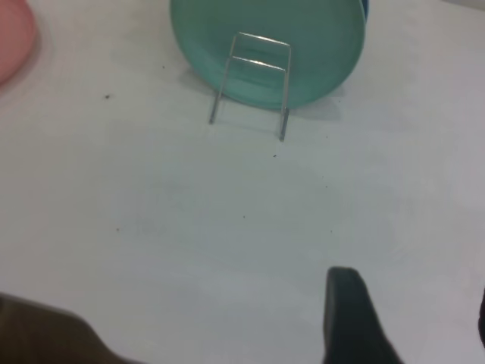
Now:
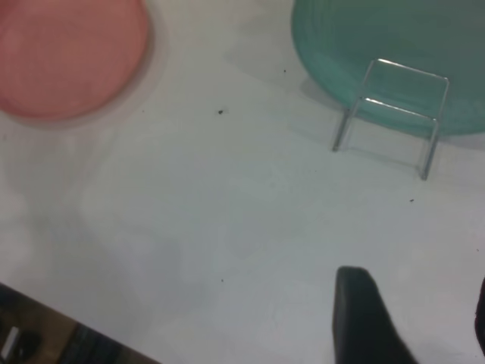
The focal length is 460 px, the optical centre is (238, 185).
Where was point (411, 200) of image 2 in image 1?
[274, 156]
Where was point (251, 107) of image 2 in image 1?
[136, 92]
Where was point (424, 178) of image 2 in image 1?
[282, 139]
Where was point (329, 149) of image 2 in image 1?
[206, 122]
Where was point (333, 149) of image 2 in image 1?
[210, 121]
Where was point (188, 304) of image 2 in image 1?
[86, 253]
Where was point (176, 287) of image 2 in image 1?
[72, 240]
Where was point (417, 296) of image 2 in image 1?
[287, 225]
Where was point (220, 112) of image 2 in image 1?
[106, 97]
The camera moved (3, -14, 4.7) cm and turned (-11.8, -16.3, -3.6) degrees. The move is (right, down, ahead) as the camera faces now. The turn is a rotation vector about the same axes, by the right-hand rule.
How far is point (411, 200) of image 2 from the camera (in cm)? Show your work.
Same point in image 1: (274, 156)
Lens distortion: small
With the camera's turn undone = (274, 156) rotated by (11.8, 16.3, 3.6) degrees = (422, 59)
Disparity in y = 59 - 200 = -141 px
Pixels from centre = 59 - 185 = -126 px
Depth = (focal length · move down - pixels from centre · move ahead) / disparity = (460 · (-14) - (-126) · 4.7) / (-141) = (-6440 - (-592.2)) / (-141) = -5847.8 / (-141) = 41.5 cm
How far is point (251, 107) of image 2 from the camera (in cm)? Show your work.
Same point in image 1: (136, 92)
Lens distortion: small
With the camera's turn undone = (136, 92) rotated by (11.8, 16.3, 3.6) degrees = (276, -12)
Disparity in y = -12 - 107 = -119 px
Pixels from centre = -12 - 185 = -197 px
Depth = (focal length · move down - pixels from centre · move ahead) / disparity = (460 · (-14) - (-197) · 4.7) / (-119) = (-6440 - (-925.9)) / (-119) = -5514.1 / (-119) = 46.3 cm
